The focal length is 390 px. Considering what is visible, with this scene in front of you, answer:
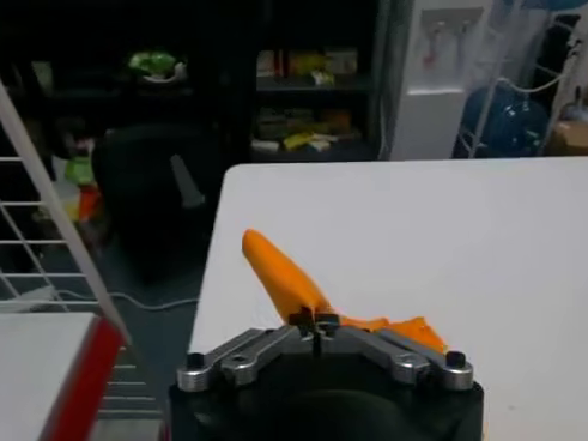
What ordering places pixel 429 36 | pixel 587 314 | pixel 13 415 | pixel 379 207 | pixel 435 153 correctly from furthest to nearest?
1. pixel 435 153
2. pixel 429 36
3. pixel 379 207
4. pixel 587 314
5. pixel 13 415

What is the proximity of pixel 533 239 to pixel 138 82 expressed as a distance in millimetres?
1556

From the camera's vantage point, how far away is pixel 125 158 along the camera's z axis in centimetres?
105.9

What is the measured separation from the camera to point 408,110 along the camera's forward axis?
1.690 meters

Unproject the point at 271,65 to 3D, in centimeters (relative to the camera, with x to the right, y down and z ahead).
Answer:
(-10.4, -70.3, 178.8)

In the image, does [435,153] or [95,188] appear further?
[435,153]

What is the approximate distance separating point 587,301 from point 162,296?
1.263 m

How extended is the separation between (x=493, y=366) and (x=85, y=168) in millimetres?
1767

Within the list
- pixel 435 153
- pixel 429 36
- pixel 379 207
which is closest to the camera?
pixel 379 207

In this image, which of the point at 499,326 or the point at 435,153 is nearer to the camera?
the point at 499,326

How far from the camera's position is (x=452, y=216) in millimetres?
557

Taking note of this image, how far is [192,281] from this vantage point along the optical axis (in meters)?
1.433

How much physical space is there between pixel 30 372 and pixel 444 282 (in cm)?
46.9

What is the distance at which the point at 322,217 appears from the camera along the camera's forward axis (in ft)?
1.844

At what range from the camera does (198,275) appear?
1.450 m

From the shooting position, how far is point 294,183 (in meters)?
0.624

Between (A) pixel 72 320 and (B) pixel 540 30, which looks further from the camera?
(B) pixel 540 30

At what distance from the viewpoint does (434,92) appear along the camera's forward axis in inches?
64.90

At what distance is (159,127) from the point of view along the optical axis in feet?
3.398

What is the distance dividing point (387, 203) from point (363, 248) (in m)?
0.105

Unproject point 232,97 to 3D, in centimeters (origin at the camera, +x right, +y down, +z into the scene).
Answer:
(-19.3, -38.6, 124.2)

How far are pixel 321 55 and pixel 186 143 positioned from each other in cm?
98.3

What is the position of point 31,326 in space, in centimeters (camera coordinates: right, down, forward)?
(-30.3, 12.2, 44.8)
